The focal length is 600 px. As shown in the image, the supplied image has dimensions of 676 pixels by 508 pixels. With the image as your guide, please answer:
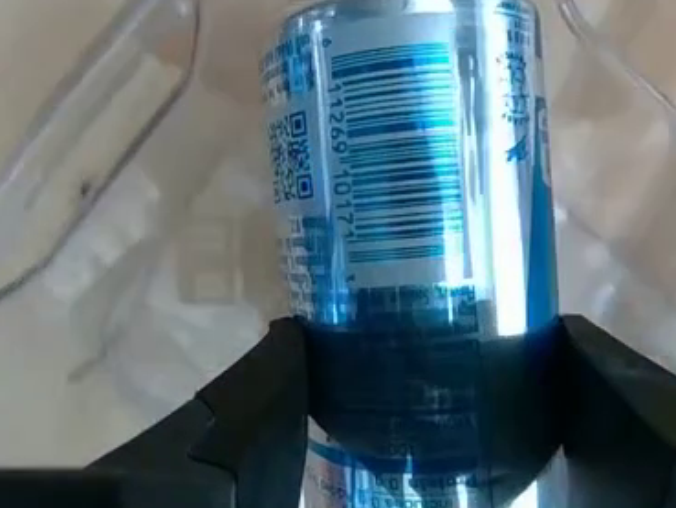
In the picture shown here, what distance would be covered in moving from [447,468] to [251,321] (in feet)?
0.41

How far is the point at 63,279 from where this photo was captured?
19.7 centimetres

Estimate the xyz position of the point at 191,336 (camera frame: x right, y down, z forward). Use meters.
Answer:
(-0.049, 0.028, 0.202)

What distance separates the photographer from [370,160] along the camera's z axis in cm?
8.7

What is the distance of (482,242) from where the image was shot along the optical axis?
3.39 inches

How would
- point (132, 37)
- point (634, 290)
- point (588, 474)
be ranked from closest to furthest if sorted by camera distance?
point (588, 474), point (132, 37), point (634, 290)

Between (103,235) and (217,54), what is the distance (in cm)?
6.9

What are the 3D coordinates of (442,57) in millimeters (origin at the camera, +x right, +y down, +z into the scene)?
(15, -28, 84)

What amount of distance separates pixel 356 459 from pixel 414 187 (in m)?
0.04

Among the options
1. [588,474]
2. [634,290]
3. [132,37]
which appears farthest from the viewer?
[634,290]

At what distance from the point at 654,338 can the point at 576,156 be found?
0.07 meters

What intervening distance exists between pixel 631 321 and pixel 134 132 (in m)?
0.18

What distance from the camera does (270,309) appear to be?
20.3cm

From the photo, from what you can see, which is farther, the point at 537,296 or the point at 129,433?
the point at 129,433

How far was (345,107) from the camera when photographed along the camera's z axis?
87 mm

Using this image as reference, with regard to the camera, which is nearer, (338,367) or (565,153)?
(338,367)

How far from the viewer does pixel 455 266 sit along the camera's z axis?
8.6 cm

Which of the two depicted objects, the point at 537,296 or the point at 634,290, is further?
the point at 634,290

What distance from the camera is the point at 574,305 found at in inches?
8.26

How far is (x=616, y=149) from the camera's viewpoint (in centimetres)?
20.4

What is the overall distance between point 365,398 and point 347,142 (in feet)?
0.12

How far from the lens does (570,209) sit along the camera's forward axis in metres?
0.21

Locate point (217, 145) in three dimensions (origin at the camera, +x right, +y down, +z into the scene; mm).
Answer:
(-39, -35, 195)
